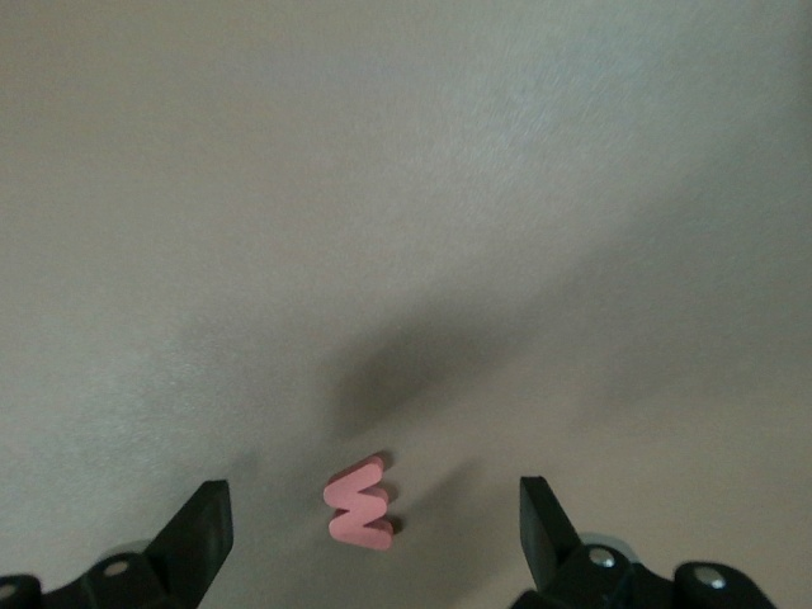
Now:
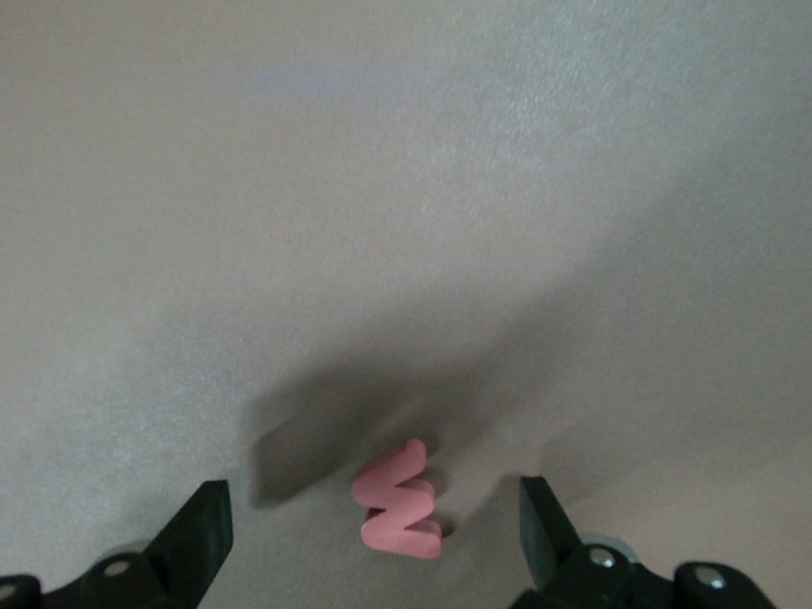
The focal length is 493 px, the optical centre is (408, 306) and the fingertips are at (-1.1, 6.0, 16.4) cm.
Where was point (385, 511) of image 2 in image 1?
[349, 511]
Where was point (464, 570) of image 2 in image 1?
[409, 560]
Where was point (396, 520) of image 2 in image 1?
[357, 519]
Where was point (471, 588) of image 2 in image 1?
[414, 574]
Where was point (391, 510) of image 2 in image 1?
[353, 511]
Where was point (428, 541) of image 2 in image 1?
[381, 536]
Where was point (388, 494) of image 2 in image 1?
[352, 498]
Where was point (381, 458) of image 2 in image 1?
[347, 470]
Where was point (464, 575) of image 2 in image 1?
[409, 564]
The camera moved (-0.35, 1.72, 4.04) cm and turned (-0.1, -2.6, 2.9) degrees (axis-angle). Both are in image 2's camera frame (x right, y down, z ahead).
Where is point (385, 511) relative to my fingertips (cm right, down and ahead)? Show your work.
Same point in image 1: (349, 511)
Lens distortion: small
Without the rotation = (349, 511) rotated by (0.1, 2.6, -2.9) degrees = (382, 511)
Shift in x = 382 − 385 = -3 px, too small to triangulate
Depth ≈ 14.8 cm
Right of the camera = (x − centre x) × depth ÷ focal length = (385 − 408) × 14.8 ÷ 493 = -0.7 cm
Down from the camera = (y − centre y) × depth ÷ focal length = (511 − 306) × 14.8 ÷ 493 = 6.2 cm
From the fingertips = (right, down, depth) − fingertips = (-0.7, 6.2, 14.8) − (-1.1, 6.0, 16.4) = (0.4, 0.2, -1.6) cm
Between the fingers? yes
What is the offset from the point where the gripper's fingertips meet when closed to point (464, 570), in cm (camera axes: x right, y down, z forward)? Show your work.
Same point in image 1: (409, 560)
Lens distortion: small
Without the rotation = (409, 560) rotated by (0.1, 2.6, -2.9) degrees = (444, 558)
Shift in x = 444 − 464 = -20 px
Pixels from centre = 444 − 408 = 36 px
Depth = (focal length × move right − pixels from centre × move ahead) ÷ shift = (493 × (-0.35) − 36 × 4.04) ÷ (-20) = (-172.55 − 145.44) ÷ (-20) = -317.99 ÷ (-20) = 15.9 cm
Right of the camera = (x − centre x) × depth ÷ focal length = (464 − 408) × 15.9 ÷ 493 = 1.8 cm
Down from the camera = (y − centre y) × depth ÷ focal length = (570 − 306) × 15.9 ÷ 493 = 8.5 cm
From the fingertips = (right, down, depth) − fingertips = (1.8, 8.5, 15.9) − (-1.1, 6.0, 16.4) = (2.9, 2.5, -0.5) cm
Between the fingers? no
